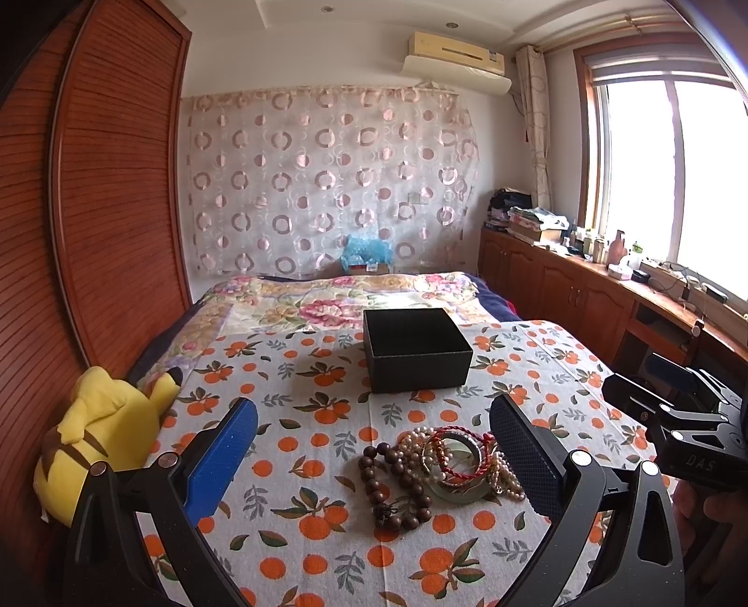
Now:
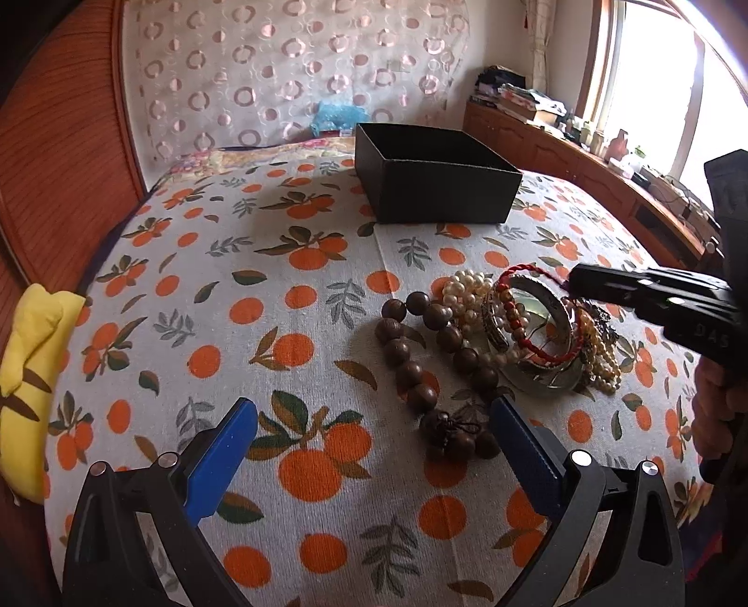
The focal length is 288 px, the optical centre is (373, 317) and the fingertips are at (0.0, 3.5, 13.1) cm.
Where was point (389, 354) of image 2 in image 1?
[363, 475]
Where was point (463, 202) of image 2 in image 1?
[430, 376]
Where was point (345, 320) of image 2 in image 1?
[343, 455]
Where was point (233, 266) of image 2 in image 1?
[280, 415]
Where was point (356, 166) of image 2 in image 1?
[364, 341]
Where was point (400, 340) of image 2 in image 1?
[370, 468]
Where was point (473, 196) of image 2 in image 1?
[437, 372]
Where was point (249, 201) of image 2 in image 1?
[289, 366]
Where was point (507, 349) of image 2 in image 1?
[430, 475]
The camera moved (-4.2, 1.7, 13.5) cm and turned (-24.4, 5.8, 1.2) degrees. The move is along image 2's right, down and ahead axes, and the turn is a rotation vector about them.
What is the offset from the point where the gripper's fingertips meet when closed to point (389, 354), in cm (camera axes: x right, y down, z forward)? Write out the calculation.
Match in image 1: (363, 475)
Lens distortion: significant, but it mostly cancels in the depth
With the camera's turn undone = (363, 475) rotated by (24.4, -5.8, -1.2) degrees = (338, 340)
Parallax in x = 338 - 389 = -51 px
Pixels from centre = 338 - 373 = -35 px
Depth = (focal length × move right - pixels from centre × move ahead) / parallax = (288 × (-4.2) - (-35) × 13.5) / (-51) = (-1209.6 - (-472.5)) / (-51) = -737.1 / (-51) = 14.5 cm
Right of the camera = (x - centre x) × depth / focal length = (389 - 373) × 14.5 / 288 = 0.8 cm
Down from the camera = (y - centre y) × depth / focal length = (354 - 317) × 14.5 / 288 = 1.9 cm
Offset = (right, down, depth) - fingertips = (0.8, 1.9, 14.5) - (0.0, 3.5, 13.1) = (0.8, -1.6, 1.4) cm
Would closing now pinch that exact spot? no
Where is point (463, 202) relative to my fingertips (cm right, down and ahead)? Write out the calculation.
Match in image 1: (430, 376)
Lens distortion: too large to triangulate
Depth ≈ 21.9 cm
Right of the camera ≈ 7.5 cm
Down from the camera ≈ -9.6 cm
Offset = (right, down, depth) - fingertips = (7.5, -9.6, 21.9) - (0.0, 3.5, 13.1) = (7.5, -13.1, 8.8) cm
Would closing now pinch that exact spot? no
